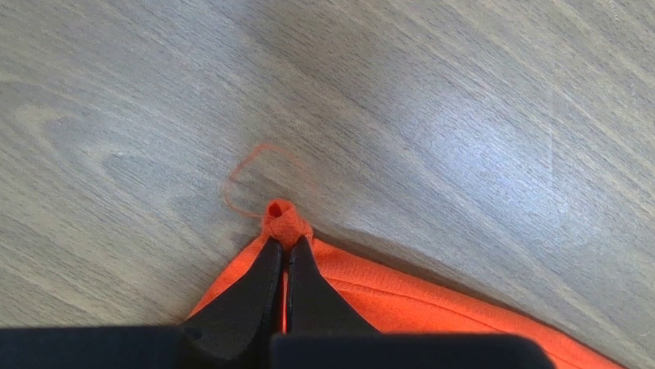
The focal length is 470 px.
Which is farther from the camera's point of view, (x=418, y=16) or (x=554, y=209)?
(x=554, y=209)

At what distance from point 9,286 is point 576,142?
20.6 cm

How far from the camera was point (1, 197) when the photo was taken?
0.154 m

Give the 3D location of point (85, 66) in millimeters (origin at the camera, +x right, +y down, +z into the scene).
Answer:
(-75, -36, 142)

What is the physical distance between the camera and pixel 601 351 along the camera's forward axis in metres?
0.189

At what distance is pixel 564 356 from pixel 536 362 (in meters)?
0.180

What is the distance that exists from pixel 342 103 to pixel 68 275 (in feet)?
0.380

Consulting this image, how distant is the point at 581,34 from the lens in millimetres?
148

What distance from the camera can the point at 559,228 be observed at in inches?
6.68

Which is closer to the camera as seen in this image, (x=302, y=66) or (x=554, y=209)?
(x=302, y=66)

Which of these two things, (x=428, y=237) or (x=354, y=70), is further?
(x=428, y=237)

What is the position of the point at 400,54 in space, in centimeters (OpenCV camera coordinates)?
(2.3, -4.0, 14.7)

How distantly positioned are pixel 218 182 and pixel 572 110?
119 millimetres

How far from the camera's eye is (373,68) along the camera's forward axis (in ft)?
0.484

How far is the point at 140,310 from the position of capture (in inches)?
6.77

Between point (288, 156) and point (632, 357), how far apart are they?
6.32 inches

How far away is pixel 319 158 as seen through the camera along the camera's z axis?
0.513 ft

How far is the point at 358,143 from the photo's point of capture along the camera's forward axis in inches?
6.11

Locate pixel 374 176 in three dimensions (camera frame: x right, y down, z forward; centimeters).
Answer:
(1.6, -0.3, 15.9)

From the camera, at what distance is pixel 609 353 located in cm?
19.0

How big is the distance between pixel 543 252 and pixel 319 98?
9.9 centimetres
